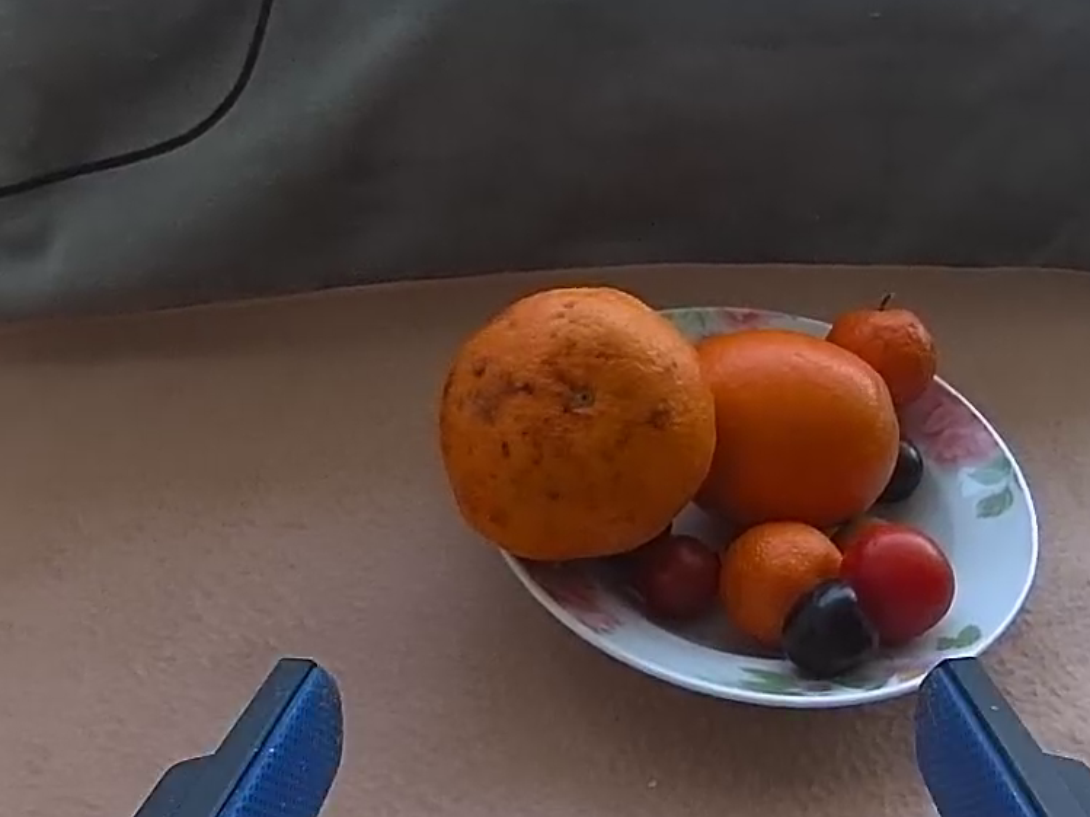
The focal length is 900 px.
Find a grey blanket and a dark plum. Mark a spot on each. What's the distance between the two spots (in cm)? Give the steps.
Grey blanket: pixel (502, 47), depth ≈ 30.1 cm
Dark plum: pixel (830, 629), depth ≈ 21.8 cm
Gap across the image ≈ 21.2 cm
Depth gap = 30.1 - 21.8 = 8.3 cm
Straight-line distance = √(gap across the image² + depth gap²) = √(21.2² + 8.3²) = 22.8 cm
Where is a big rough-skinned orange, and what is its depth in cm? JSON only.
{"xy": [575, 425], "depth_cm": 21.4}
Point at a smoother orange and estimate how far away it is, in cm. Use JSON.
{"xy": [801, 425], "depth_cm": 25.5}
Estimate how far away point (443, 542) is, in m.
0.278
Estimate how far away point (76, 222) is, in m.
0.303
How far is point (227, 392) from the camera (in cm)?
31.9
